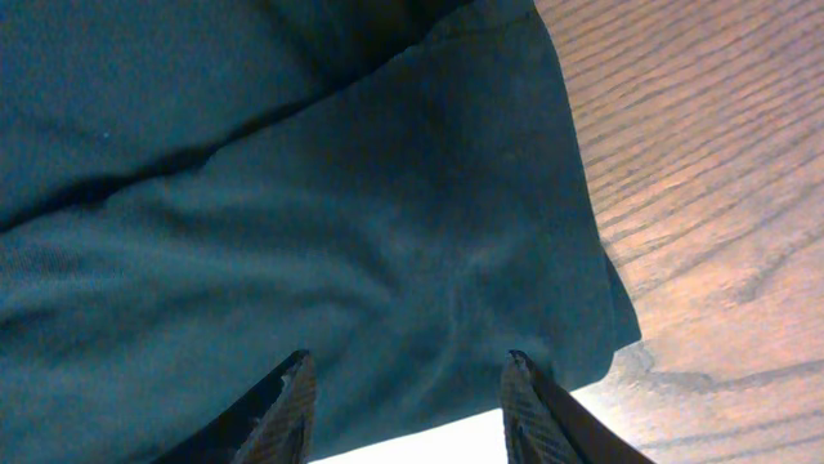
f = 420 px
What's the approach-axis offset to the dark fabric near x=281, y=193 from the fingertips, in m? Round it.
0.07 metres

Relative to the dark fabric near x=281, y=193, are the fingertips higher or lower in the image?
Lower

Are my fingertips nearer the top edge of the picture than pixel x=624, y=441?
Yes

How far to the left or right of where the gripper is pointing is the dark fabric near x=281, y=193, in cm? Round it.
Left: 5 centimetres

